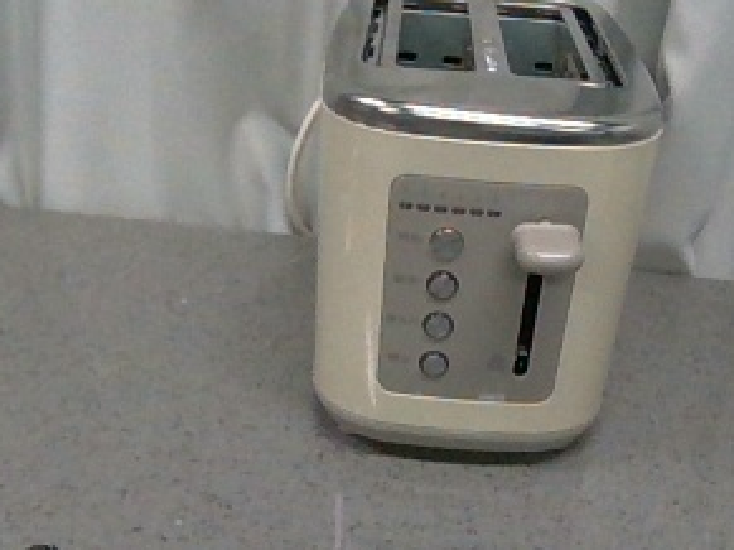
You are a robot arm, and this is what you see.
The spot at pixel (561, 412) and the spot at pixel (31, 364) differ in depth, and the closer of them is the spot at pixel (561, 412).
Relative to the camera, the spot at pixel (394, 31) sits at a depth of 51.5 cm.
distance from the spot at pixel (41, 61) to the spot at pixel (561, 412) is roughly 43.9 cm
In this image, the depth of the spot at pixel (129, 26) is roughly 68.7 cm.
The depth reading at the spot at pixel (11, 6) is 70.1 cm.
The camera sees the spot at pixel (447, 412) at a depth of 47.6 cm.
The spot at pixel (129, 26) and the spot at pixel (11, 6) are 8.5 cm apart.
